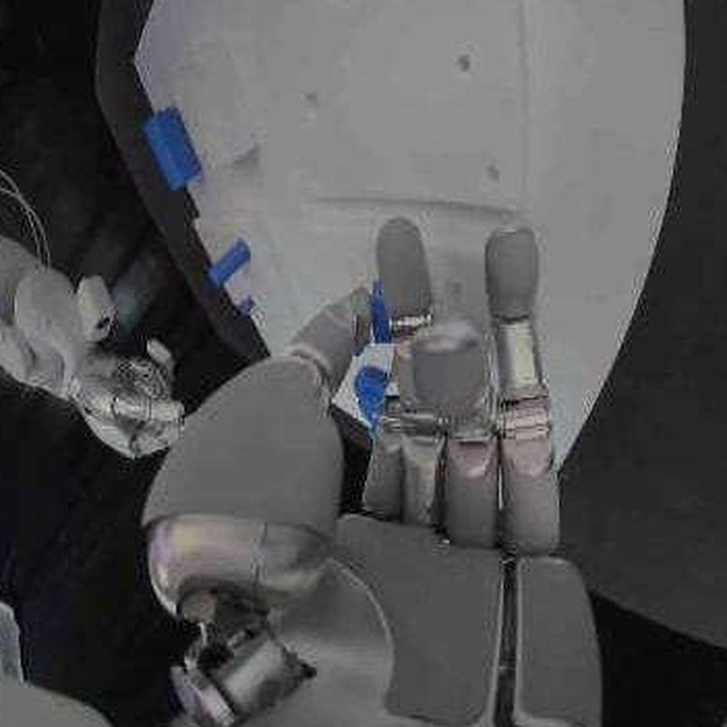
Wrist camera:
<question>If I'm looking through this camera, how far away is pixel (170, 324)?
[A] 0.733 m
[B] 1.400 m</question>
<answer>B</answer>
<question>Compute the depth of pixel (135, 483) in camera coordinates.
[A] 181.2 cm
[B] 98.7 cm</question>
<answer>B</answer>
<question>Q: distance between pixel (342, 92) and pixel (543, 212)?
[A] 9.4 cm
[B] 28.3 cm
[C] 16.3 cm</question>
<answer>A</answer>
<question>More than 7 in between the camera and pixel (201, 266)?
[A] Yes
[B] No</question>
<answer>A</answer>
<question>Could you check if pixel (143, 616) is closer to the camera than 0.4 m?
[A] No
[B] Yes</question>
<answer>A</answer>
